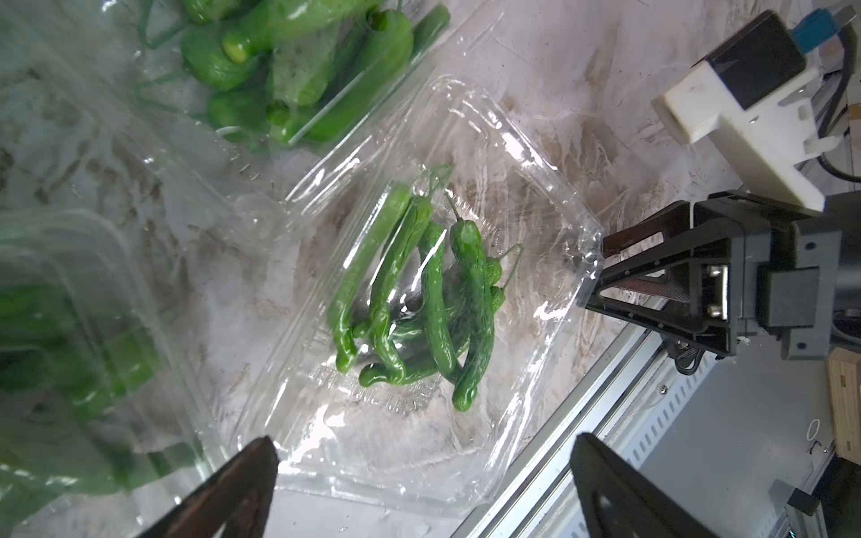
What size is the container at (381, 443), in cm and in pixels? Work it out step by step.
Actual span ≈ 26.9 cm
Edge pixels: (369, 502), (496, 104)
Span in pixels = √((496 - 369)² + (502 - 104)²) = 418 px
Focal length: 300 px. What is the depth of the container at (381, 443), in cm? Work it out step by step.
Depth = focal length · actual span / span in pixels = 300 · 26.9 / 418 = 19.3 cm
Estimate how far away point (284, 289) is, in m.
0.170
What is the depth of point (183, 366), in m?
0.157
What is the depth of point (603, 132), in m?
0.246
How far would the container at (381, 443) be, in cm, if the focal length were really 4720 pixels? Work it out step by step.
Depth = focal length · actual span / span in pixels = 4720 · 26.9 / 418 = 303.8 cm
